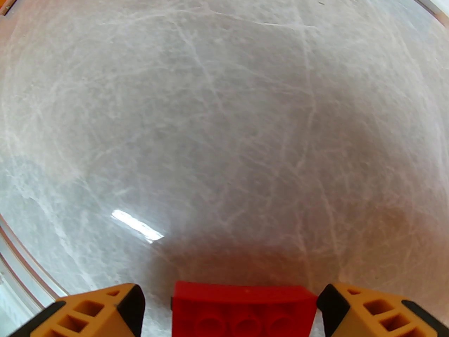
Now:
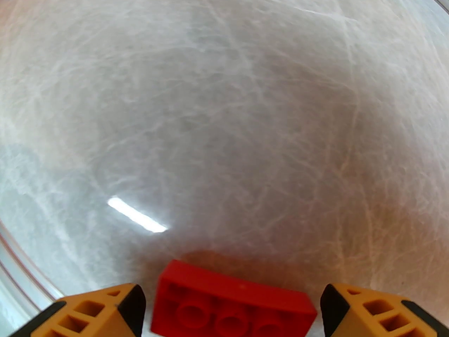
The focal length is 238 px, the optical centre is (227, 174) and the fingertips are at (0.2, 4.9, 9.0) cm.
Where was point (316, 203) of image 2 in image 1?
[274, 198]
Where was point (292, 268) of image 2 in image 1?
[255, 259]
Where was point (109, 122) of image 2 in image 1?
[98, 134]
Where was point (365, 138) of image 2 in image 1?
[321, 137]
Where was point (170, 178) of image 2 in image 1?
[146, 180]
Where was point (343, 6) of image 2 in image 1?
[303, 14]
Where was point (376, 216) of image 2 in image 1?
[338, 210]
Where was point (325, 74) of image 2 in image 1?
[281, 81]
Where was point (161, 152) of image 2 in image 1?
[139, 158]
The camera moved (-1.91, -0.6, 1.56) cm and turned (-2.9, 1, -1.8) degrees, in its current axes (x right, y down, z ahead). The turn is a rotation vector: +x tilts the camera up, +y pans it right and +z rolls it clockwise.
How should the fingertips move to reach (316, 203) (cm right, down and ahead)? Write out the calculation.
Match in image 1: (274, 198)
Lens distortion: too large to triangulate
Estimated depth ≈ 10.0 cm
Right of the camera ≈ 4.0 cm
Down from the camera ≈ 1.3 cm
From the fingertips = (right, down, depth) - fingertips = (4.0, 1.3, 10.0) - (0.2, 4.9, 9.0) = (3.8, -3.6, 1.0) cm
Is that point where the fingertips would close? no
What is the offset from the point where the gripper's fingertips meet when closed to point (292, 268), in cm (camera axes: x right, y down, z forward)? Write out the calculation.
Match in image 1: (255, 259)
Lens distortion: too large to triangulate
Estimated depth ≈ 10.0 cm
Right of the camera ≈ 3.0 cm
Down from the camera ≈ 4.3 cm
From the fingertips = (right, down, depth) - fingertips = (3.0, 4.3, 10.0) - (0.2, 4.9, 9.0) = (2.8, -0.6, 1.0) cm
Is that point where the fingertips would close? maybe
